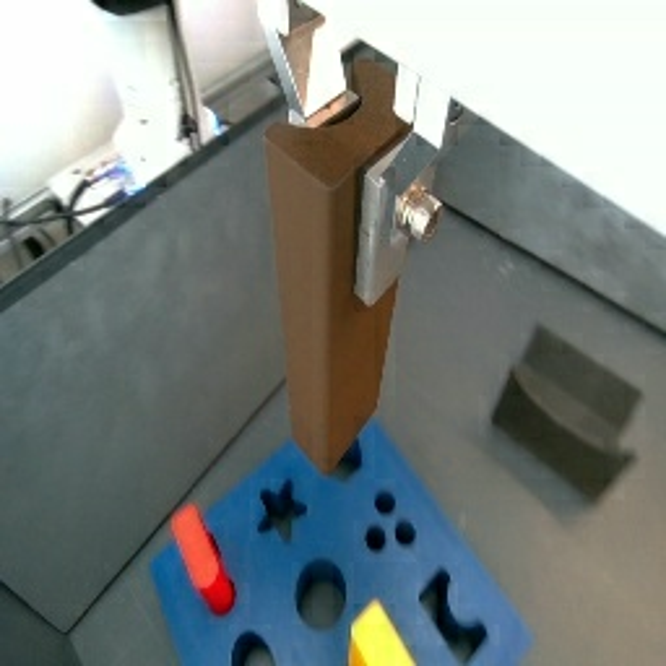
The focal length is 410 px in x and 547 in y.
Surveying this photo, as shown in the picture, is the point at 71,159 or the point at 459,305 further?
the point at 71,159

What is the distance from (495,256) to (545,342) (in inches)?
5.92

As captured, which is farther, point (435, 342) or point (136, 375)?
point (435, 342)

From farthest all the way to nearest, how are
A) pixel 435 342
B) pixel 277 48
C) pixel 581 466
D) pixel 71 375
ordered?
pixel 435 342 > pixel 581 466 > pixel 71 375 > pixel 277 48

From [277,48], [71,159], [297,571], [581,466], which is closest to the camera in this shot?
[277,48]

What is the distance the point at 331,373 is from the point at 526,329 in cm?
44.6

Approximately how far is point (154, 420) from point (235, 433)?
8.9 cm

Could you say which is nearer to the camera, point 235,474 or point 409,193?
point 409,193

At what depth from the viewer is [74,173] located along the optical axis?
0.73 metres

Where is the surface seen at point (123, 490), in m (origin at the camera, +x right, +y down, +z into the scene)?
(-0.198, 0.114, 0.398)

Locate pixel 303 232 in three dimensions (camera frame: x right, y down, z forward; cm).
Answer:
(-0.7, -2.4, 12.9)

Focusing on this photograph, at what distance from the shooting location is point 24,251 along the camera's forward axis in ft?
2.18

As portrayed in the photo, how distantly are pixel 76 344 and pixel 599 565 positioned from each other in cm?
52.1

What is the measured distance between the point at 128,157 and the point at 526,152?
0.60m

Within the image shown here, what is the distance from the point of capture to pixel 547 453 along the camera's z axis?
0.43 metres

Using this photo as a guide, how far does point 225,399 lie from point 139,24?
0.35 meters

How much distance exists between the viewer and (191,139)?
58.7 centimetres

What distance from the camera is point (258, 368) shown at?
48.1 cm

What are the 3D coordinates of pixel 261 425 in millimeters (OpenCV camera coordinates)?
(-74, 78, 475)

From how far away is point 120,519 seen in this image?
1.297ft

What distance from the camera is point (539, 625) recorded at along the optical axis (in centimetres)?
36.4

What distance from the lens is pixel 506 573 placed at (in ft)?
1.27

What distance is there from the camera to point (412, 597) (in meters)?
0.33
